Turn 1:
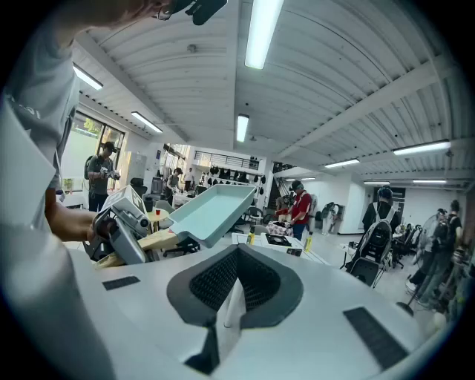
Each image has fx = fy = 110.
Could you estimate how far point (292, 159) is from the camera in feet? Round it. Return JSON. {"estimate_ft": 15}
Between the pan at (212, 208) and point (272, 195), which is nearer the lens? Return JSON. {"estimate": "pan at (212, 208)"}
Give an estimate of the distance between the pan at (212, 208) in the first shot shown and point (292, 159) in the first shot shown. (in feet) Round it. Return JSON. {"estimate_ft": 17}
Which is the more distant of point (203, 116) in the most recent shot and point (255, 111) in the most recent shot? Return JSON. {"estimate": "point (203, 116) in the most recent shot"}
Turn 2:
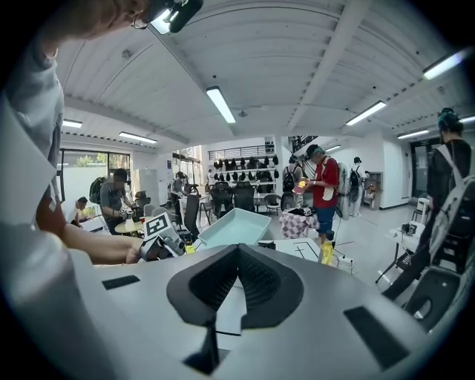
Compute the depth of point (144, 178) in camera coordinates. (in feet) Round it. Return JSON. {"estimate_ft": 12}
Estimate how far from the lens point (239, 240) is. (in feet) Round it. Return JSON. {"estimate_ft": 1}
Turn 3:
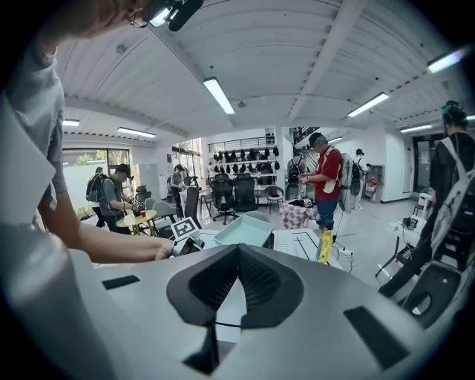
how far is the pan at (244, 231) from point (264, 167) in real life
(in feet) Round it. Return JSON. {"estimate_ft": 10}
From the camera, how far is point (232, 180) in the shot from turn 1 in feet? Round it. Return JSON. {"estimate_ft": 13}
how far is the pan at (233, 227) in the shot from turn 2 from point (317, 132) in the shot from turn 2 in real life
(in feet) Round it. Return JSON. {"estimate_ft": 15}
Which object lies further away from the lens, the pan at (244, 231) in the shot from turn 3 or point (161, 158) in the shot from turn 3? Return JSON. {"estimate": "point (161, 158) in the shot from turn 3"}
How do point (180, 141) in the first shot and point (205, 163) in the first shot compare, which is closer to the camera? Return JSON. {"estimate": "point (180, 141) in the first shot"}
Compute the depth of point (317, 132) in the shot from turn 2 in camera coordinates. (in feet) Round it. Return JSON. {"estimate_ft": 11}
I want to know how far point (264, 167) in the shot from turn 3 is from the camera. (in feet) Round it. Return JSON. {"estimate_ft": 11}
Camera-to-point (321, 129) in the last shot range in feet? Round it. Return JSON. {"estimate_ft": 14}
